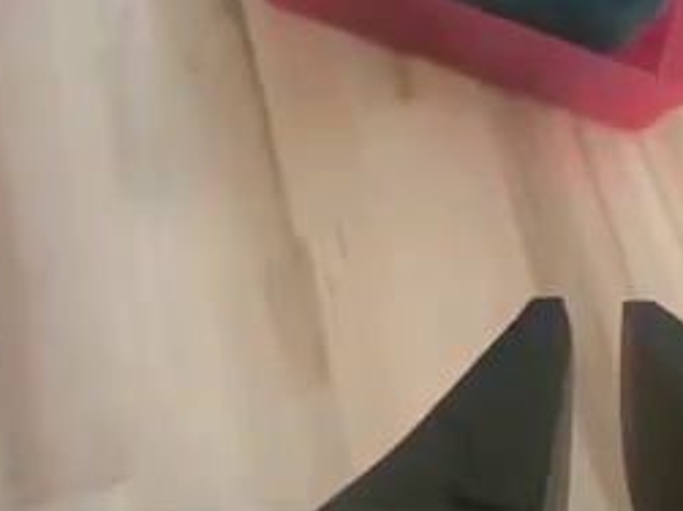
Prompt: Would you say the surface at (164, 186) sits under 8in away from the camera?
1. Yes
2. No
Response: 2. No

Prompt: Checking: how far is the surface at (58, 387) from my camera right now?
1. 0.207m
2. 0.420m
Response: 2. 0.420m

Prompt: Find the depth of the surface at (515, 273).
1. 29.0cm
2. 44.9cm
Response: 2. 44.9cm

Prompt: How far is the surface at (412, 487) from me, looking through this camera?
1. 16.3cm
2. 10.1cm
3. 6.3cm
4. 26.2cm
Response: 3. 6.3cm

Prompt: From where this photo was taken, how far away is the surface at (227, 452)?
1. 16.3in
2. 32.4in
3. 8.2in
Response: 1. 16.3in

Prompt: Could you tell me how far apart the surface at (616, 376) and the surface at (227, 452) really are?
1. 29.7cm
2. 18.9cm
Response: 2. 18.9cm

